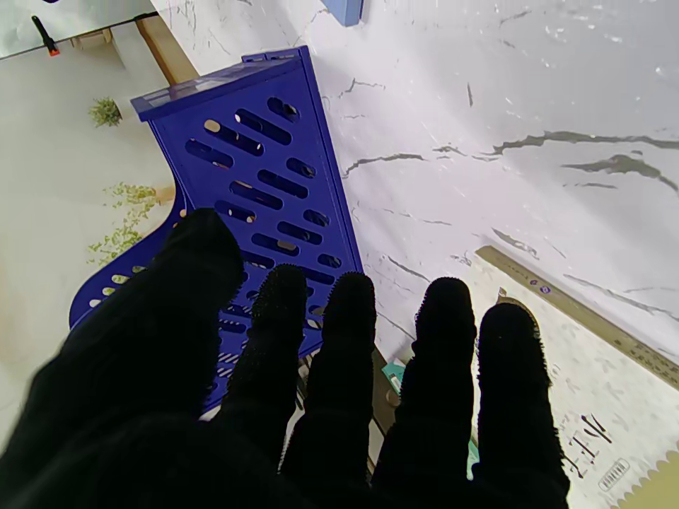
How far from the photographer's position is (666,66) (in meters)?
0.107

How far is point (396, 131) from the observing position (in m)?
0.231

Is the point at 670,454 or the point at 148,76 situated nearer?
the point at 670,454

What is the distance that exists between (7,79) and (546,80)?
123.7cm

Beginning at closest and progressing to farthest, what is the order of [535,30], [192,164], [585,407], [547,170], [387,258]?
[535,30]
[547,170]
[585,407]
[192,164]
[387,258]

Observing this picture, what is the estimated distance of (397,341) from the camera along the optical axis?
39.1 cm

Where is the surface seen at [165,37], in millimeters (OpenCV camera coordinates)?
(-453, -562, 1008)

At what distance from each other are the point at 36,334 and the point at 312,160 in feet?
1.982

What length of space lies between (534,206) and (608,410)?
9.5cm

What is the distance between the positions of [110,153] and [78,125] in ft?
0.408

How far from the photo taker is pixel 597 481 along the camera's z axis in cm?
19.1

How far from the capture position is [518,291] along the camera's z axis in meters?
0.185

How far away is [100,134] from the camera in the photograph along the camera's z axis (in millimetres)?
870

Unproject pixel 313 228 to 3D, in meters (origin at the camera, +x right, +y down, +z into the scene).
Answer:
(-0.023, -0.023, 0.342)

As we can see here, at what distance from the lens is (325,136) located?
0.313 m

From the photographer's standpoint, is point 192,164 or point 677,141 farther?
point 192,164

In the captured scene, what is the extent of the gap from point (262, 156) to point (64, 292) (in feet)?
1.897

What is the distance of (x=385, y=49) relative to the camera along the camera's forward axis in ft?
0.677

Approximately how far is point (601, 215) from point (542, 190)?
0.98 inches

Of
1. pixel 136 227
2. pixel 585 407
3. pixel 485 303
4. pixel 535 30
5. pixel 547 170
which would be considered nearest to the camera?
pixel 535 30

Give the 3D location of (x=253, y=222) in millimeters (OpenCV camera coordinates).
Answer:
(-71, -26, 317)

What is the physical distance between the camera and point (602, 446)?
17.9 cm
